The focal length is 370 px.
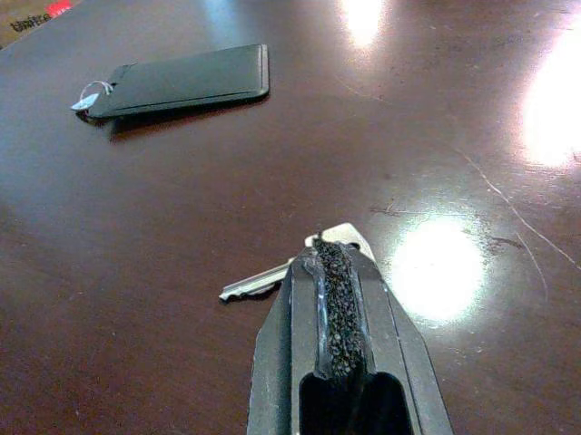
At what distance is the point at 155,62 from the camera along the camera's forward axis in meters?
0.252

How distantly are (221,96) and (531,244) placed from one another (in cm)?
17.0

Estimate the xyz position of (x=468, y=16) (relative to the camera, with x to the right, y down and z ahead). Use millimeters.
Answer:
(109, -120, 221)

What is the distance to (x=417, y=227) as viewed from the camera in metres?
0.133

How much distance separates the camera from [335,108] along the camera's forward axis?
191 mm

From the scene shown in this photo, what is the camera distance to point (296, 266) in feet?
0.298

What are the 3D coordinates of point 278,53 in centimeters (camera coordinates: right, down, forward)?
(-0.8, -10.7, 24.2)

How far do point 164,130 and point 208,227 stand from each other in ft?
0.286

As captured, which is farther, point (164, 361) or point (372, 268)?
point (164, 361)

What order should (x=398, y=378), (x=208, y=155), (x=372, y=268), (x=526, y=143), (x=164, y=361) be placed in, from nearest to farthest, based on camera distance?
(x=398, y=378) → (x=372, y=268) → (x=164, y=361) → (x=526, y=143) → (x=208, y=155)

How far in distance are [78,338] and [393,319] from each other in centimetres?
11.6

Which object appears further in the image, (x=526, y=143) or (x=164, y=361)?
(x=526, y=143)

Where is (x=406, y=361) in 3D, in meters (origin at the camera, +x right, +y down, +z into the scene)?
(0.021, 0.027, 0.067)

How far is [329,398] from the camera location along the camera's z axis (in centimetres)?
6.8

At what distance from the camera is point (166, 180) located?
0.594 ft

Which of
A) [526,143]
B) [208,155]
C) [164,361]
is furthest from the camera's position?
[208,155]

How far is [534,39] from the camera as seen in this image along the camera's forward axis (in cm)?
19.3

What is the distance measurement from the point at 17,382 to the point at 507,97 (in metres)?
0.228

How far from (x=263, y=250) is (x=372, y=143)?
72 millimetres

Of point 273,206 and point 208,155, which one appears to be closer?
point 273,206

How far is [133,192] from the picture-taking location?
7.09 inches

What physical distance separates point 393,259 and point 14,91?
0.325 meters

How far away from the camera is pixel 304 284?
8.4cm
